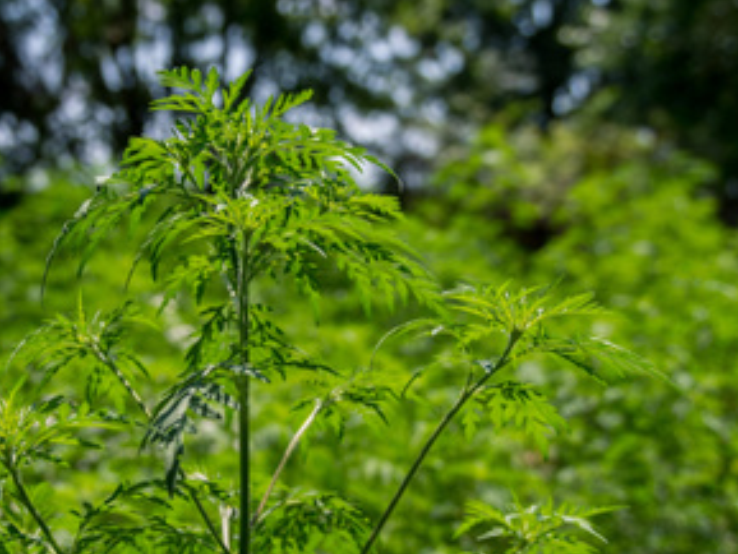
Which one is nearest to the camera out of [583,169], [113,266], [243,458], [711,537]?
[243,458]

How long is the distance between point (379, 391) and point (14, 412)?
0.50 metres

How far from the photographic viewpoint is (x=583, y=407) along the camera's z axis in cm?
273

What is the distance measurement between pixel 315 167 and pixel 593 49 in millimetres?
13608

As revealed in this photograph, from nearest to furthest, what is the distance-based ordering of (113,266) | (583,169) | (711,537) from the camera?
1. (711,537)
2. (113,266)
3. (583,169)

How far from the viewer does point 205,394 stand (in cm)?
100

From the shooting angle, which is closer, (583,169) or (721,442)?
(721,442)

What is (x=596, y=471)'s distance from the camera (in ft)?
8.36

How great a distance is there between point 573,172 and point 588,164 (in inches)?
9.6

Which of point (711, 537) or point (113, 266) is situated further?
point (113, 266)

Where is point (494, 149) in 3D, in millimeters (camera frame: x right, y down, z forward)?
(544, -579, 4002)

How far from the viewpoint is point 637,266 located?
3.71 metres

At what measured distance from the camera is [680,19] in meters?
13.0

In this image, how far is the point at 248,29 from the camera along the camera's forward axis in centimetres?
1114

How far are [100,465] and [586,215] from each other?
10.5ft

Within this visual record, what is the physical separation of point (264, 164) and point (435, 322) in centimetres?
33

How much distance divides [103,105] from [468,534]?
400 inches

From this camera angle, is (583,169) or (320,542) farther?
(583,169)

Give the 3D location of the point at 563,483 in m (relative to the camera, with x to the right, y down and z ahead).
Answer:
(0.56, 0.62, 2.61)

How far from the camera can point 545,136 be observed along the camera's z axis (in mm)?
13762

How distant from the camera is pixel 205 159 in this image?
118 cm

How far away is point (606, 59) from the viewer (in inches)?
542

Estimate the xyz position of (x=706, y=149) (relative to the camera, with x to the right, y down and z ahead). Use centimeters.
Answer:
(524, -201, 1440)
